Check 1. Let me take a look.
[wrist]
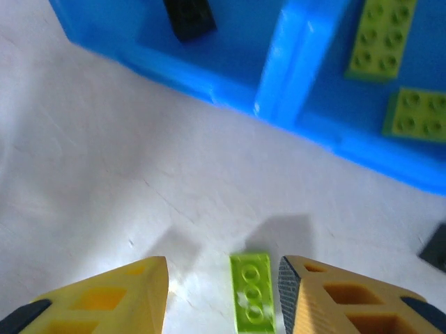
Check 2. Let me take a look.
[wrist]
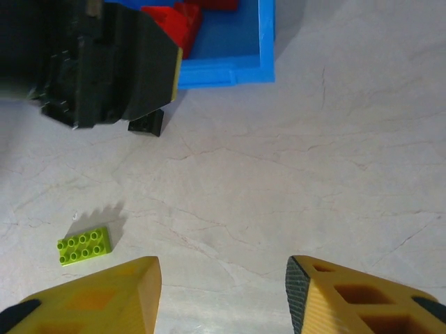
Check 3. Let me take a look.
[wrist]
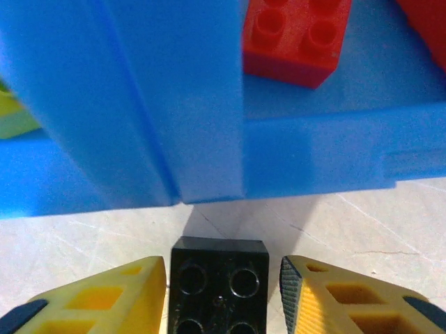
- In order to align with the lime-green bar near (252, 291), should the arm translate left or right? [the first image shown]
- right
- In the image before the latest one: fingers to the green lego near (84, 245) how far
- 284 millimetres
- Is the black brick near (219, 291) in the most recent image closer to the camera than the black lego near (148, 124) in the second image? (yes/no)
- yes
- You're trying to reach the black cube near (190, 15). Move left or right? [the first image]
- left
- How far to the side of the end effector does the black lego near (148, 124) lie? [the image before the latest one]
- 82 millimetres to the left
